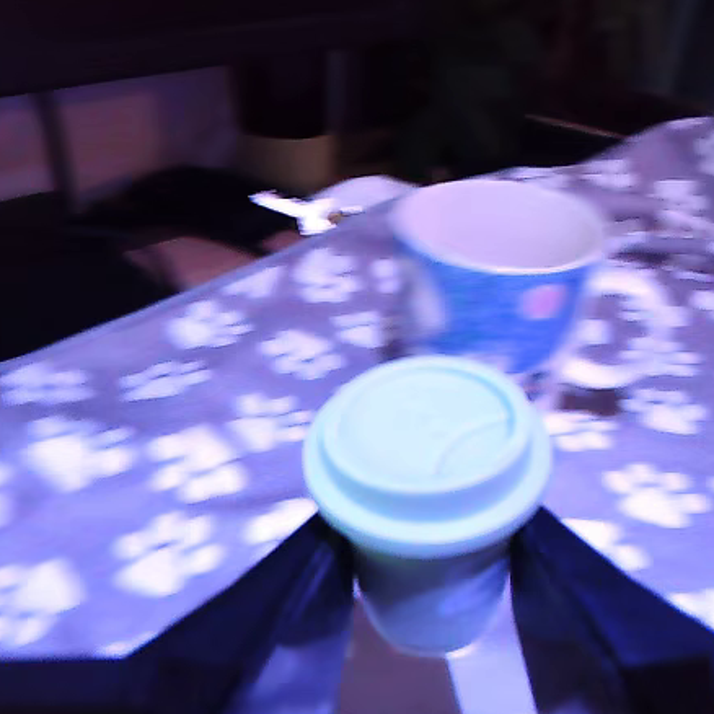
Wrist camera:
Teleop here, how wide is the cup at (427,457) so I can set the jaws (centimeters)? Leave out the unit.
3.2

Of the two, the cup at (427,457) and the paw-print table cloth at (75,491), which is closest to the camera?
cup

